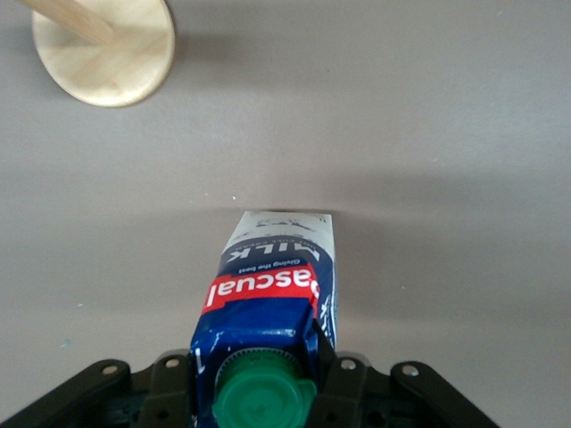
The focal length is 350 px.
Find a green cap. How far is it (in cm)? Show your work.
Location: (262, 392)
Endpoints: (216, 388), (315, 388)
Apparent size = 315 - 216 = 99 px
Real size ≈ 3.4 cm
Depth = focal length · real size / apparent size = 350 · 3.4 / 99 = 12.0 cm
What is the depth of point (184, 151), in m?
0.34
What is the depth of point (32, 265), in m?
0.36
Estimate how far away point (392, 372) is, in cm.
11.4
